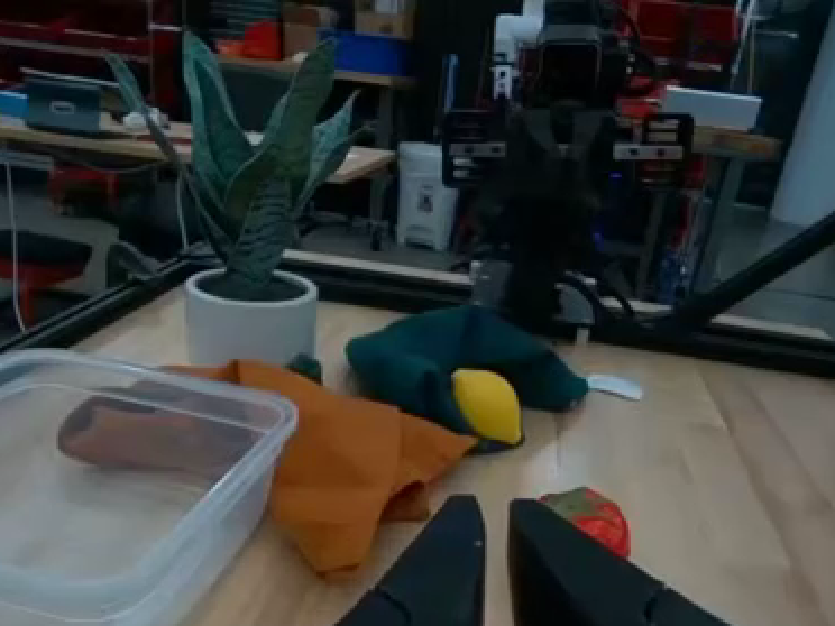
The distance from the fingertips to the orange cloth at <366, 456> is 10 inches.
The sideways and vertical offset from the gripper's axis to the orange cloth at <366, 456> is 2 inches to the left and 4 inches down.
